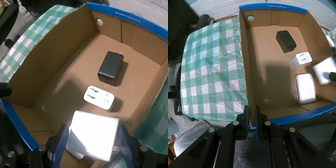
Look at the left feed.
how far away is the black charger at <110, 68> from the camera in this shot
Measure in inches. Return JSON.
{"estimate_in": 8.4}
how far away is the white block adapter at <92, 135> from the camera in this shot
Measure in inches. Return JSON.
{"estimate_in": 3.9}
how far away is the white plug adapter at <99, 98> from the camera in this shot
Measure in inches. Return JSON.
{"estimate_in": 7.4}
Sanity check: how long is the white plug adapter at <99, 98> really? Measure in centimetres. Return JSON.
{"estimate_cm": 5.2}
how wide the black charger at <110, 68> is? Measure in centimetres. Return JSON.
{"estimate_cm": 4.0}
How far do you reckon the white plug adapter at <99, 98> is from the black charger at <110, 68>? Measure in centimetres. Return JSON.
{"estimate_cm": 7.2}
